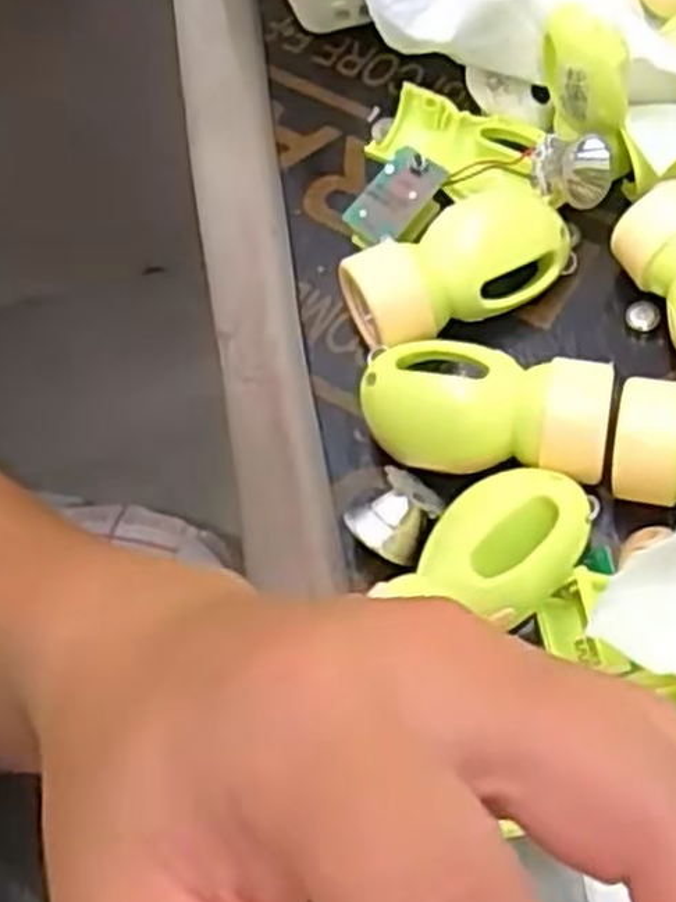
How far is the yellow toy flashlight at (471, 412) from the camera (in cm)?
28.7
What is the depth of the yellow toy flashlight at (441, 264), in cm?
31.4
